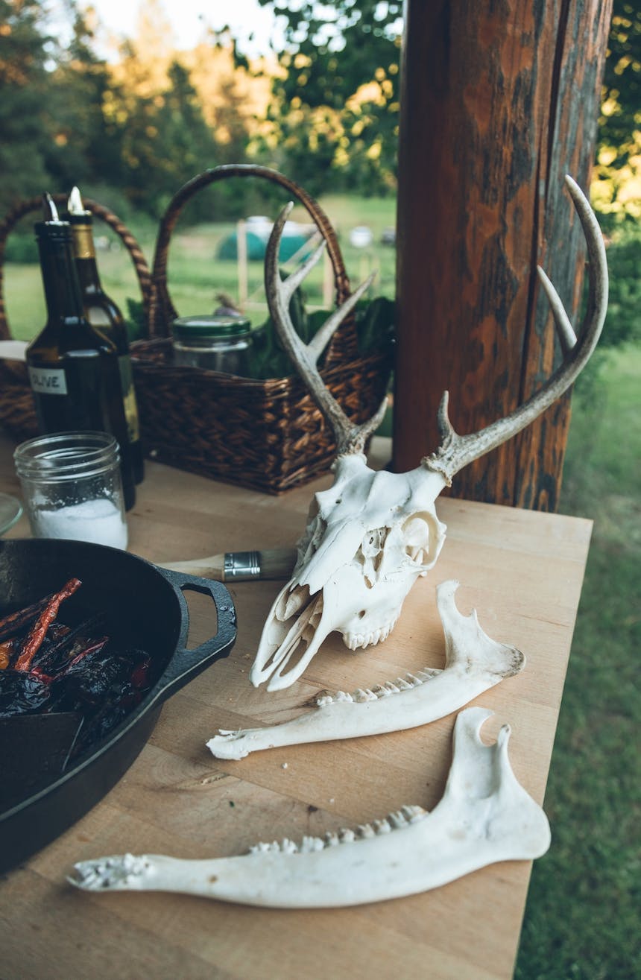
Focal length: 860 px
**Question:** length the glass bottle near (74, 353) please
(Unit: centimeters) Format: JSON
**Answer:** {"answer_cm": 28.5}

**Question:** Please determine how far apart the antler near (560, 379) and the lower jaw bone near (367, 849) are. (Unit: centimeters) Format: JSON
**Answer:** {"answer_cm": 41.9}

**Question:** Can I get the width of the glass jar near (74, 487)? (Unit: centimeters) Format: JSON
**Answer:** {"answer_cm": 9.1}

